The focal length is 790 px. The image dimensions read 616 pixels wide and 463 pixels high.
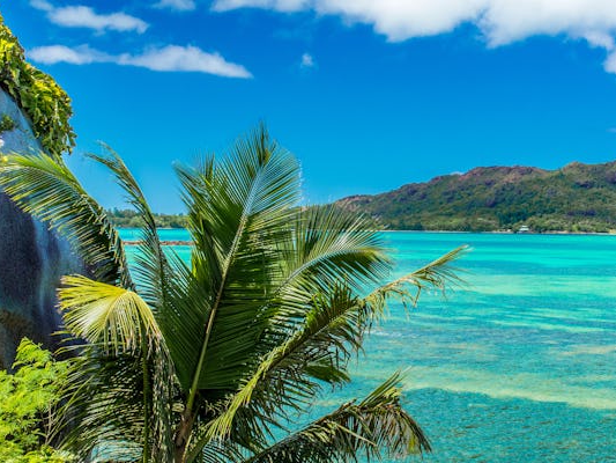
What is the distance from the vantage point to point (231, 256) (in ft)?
21.0

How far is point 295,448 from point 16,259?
9.54 feet

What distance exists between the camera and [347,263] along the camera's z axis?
22.6 feet

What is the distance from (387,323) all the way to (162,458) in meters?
24.5

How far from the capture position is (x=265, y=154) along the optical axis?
21.2ft

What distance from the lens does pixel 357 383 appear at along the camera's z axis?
1954cm

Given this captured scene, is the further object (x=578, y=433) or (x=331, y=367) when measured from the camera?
(x=578, y=433)

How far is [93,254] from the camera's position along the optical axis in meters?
6.65

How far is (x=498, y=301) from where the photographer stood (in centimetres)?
3875

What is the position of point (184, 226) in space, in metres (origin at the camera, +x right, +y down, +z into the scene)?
(-1.05, -0.04, 6.92)

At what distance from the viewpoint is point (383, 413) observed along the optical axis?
21.5 feet

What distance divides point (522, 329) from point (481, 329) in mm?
1581

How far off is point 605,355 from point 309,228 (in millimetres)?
18885

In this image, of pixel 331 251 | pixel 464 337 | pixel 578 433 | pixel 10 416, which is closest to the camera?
pixel 10 416

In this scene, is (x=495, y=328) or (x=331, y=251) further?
(x=495, y=328)

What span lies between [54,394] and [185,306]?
1.28 metres

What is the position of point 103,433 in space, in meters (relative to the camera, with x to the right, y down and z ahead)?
(-1.74, 1.74, 7.04)

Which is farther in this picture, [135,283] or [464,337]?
[464,337]

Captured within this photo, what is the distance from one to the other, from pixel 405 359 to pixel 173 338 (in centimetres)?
1720

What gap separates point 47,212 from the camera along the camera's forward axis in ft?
21.5

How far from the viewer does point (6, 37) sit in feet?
26.1

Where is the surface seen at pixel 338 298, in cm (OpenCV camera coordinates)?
(25, 54, 642)

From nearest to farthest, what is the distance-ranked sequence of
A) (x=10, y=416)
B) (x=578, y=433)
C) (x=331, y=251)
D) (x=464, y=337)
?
(x=10, y=416)
(x=331, y=251)
(x=578, y=433)
(x=464, y=337)
